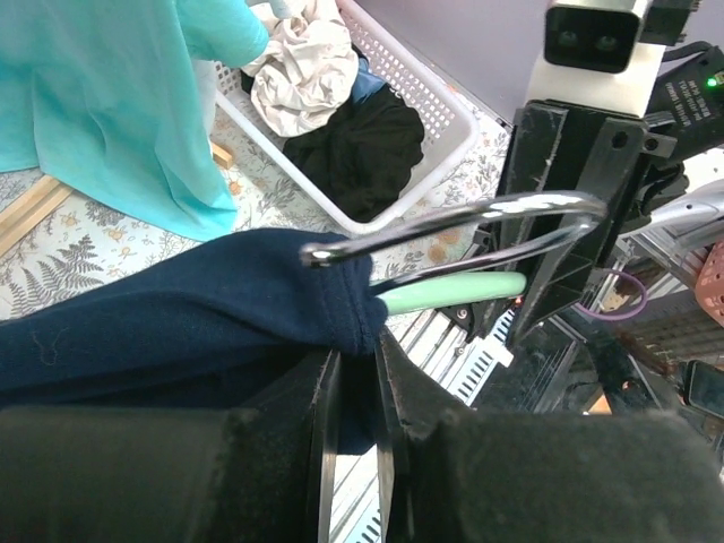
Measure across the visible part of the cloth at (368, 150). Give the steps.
True size ≈ 14.1 cm
Endpoints: (333, 116), (404, 185)
Size in the image = √((404 − 333)² + (185 − 116)²) = 99 px
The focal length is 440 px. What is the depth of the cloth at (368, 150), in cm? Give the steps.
Depth = focal length × true size ÷ size in the image = 440 × 14.1 ÷ 99 = 62.7 cm
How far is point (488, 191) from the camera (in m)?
0.721
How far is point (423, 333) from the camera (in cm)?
62.7
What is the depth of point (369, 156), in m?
0.580
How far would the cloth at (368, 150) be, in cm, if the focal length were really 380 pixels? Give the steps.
Depth = focal length × true size ÷ size in the image = 380 × 14.1 ÷ 99 = 54.1 cm
